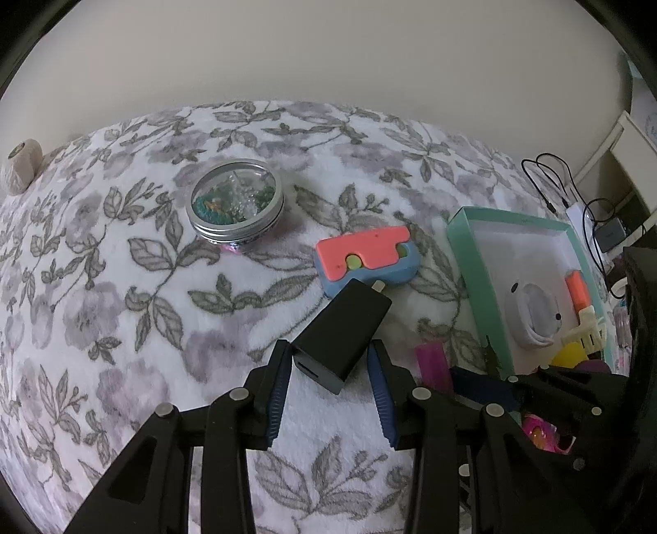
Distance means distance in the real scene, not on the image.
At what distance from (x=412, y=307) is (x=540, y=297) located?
0.130 meters

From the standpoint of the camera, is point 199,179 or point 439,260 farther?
point 439,260

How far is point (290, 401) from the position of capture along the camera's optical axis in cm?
13.4

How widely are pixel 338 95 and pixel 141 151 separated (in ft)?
0.873

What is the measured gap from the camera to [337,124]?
252mm

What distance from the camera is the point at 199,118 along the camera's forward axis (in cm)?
23.9

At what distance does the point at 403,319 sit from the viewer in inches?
6.47

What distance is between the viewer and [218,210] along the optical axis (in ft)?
0.494

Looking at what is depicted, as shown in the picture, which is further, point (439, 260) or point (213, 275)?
point (439, 260)

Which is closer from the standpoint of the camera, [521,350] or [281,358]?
[281,358]

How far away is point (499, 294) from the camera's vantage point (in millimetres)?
181

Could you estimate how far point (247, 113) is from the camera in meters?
0.247

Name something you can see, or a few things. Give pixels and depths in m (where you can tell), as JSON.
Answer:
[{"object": "floral fleece blanket", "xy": [102, 288]}, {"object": "black charger", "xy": [343, 331], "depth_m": 0.116}]

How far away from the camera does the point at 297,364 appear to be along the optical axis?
13.0 cm

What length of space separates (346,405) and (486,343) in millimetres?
112

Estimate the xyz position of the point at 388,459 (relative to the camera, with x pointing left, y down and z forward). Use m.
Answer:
(-0.038, 0.109, 0.124)

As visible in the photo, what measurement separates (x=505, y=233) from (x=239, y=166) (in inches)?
10.11

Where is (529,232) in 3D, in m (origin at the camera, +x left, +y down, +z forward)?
(-0.236, -0.058, 0.220)
